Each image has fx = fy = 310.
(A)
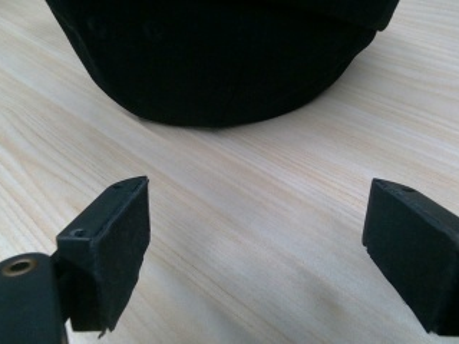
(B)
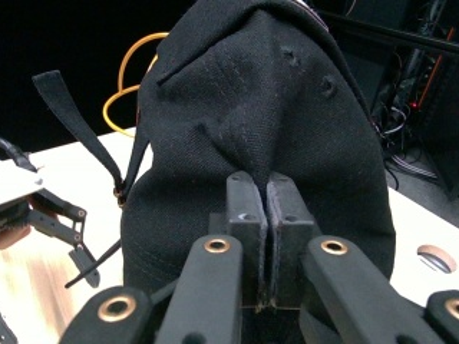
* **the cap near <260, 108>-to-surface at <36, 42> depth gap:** 0.881 metres
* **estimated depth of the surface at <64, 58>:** 1.062 metres
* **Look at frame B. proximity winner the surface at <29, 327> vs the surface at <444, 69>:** the surface at <29, 327>
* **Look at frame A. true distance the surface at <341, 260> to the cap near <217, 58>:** 0.098 metres
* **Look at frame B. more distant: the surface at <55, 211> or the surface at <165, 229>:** the surface at <55, 211>
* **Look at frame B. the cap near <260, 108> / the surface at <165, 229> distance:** 0.068 metres
